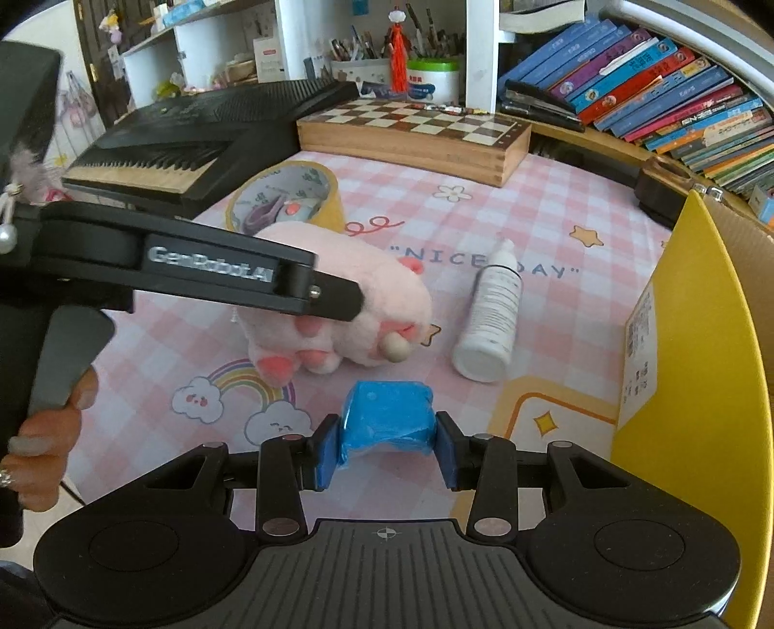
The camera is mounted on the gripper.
The width across the white bottle @ (x=482, y=352) works out to 2.8 cm.
The white bottle @ (x=482, y=352) appears at a camera distance of 18.9 cm.
The distance of the plush pig @ (x=393, y=320) from the wooden chessboard @ (x=479, y=147) is about 26.7 cm.
